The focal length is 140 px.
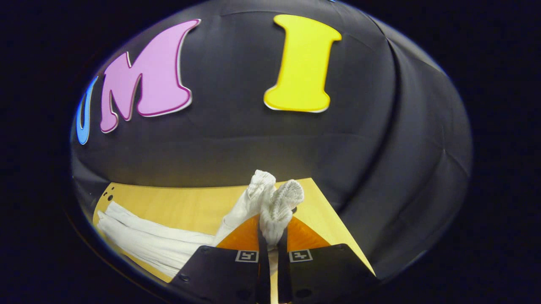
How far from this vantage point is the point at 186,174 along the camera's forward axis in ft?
1.60

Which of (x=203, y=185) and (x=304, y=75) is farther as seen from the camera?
(x=203, y=185)

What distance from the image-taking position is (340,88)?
0.985 feet

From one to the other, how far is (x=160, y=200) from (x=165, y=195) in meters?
0.04

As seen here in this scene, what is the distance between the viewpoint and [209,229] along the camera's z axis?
1.331ft

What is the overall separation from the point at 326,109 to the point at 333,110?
27mm

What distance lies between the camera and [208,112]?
1.022 ft

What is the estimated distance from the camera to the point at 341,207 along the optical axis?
783 mm

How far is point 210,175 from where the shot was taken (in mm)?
518

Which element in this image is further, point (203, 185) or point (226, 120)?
point (203, 185)

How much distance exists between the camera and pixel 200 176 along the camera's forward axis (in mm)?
513

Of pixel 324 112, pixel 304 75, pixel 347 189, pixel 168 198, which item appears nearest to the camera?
pixel 304 75

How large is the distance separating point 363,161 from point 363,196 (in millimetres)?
246

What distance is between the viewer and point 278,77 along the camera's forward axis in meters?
0.27

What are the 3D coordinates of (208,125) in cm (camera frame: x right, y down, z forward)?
(-17.7, -9.7, 34.5)

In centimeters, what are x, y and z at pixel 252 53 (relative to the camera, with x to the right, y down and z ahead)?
(-4.0, -25.2, 21.1)

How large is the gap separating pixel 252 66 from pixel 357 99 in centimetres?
32.7

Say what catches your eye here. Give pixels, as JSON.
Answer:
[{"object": "trousers", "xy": [274, 207]}]
